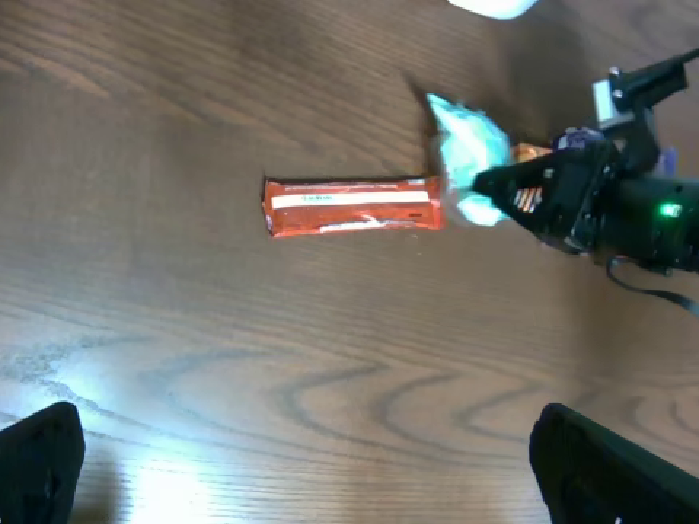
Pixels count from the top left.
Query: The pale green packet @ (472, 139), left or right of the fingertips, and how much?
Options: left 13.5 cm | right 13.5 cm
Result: right 13.5 cm
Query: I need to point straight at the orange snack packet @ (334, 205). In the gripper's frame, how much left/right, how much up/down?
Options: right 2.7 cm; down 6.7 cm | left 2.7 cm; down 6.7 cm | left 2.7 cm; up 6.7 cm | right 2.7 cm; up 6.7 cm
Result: right 2.7 cm; down 6.7 cm
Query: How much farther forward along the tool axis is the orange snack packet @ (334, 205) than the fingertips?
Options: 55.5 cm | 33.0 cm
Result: 33.0 cm
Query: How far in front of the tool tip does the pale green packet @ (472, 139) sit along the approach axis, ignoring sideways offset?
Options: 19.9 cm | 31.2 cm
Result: 31.2 cm
